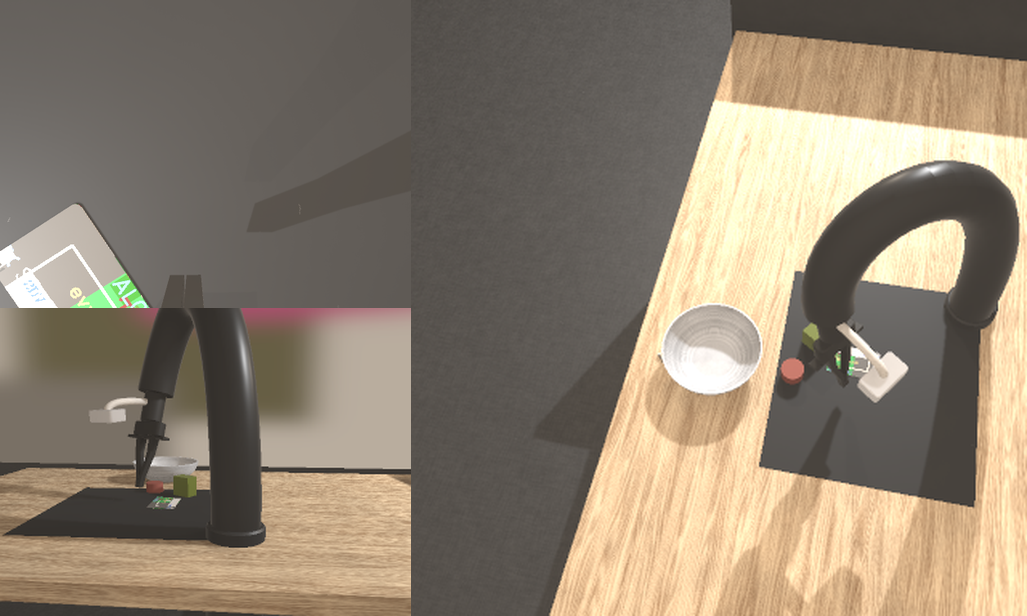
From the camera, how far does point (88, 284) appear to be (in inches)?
6.59

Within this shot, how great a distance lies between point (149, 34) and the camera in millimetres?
159

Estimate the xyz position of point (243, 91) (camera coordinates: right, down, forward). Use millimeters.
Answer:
(18, -29, 160)

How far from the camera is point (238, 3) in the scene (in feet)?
0.52

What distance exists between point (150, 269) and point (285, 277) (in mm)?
66

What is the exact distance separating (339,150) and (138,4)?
0.12 meters

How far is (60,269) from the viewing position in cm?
16.7

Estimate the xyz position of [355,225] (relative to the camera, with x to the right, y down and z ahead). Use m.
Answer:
(0.072, 0.034, 0.164)

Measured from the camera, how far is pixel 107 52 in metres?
0.16

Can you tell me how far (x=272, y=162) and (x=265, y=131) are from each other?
1.5 cm

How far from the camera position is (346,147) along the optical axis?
0.16 metres

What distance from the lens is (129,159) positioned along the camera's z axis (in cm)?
16.3

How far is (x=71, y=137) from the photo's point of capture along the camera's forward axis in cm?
16.3

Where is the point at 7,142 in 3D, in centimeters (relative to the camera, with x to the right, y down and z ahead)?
(-9.4, -0.6, 16.3)

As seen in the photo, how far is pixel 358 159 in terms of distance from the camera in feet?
0.53

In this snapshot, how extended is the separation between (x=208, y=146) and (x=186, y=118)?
1.7 cm

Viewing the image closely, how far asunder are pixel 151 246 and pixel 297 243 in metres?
0.07

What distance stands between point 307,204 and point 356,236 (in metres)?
0.03
